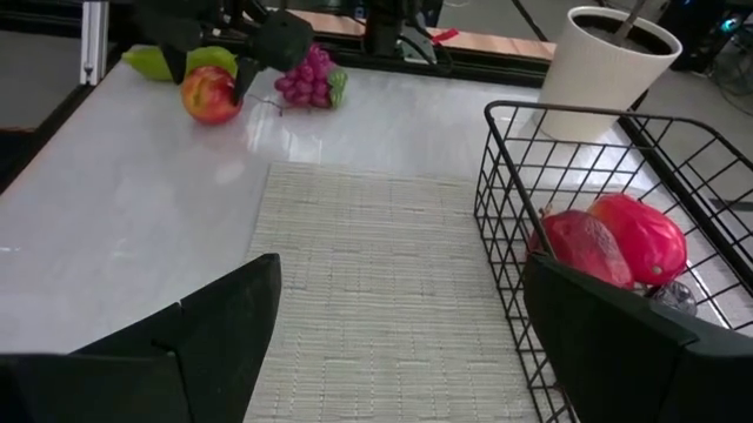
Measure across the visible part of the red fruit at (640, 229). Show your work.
Real size ≈ 8.7 cm
Endpoints: (616, 194), (675, 278)
Size in the image = √((675 − 616)² + (278 − 194)²) = 103 px
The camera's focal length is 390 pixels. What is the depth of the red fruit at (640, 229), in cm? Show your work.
Depth = focal length × real size / size in the image = 390 × 8.7 / 103 = 32.9 cm
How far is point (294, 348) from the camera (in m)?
0.283
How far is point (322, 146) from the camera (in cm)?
44.2
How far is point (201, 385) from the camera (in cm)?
6.6
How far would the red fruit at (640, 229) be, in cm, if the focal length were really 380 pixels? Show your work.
Depth = focal length × real size / size in the image = 380 × 8.7 / 103 = 32.1 cm
